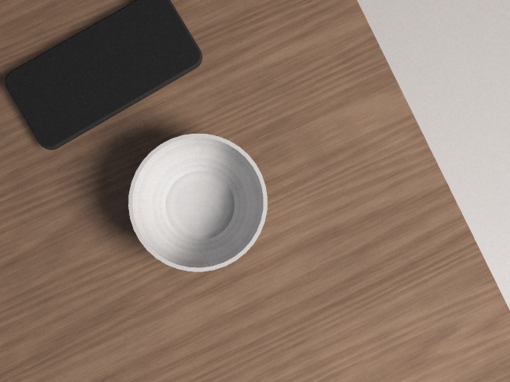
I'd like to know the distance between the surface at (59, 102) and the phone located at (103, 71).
4.3 cm

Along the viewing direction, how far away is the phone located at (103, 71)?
60.7 cm

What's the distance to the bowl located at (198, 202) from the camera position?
60.4 cm

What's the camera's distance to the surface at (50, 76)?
60.5 cm

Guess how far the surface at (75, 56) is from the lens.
60.7 cm

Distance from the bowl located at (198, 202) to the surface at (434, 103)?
108.6 cm

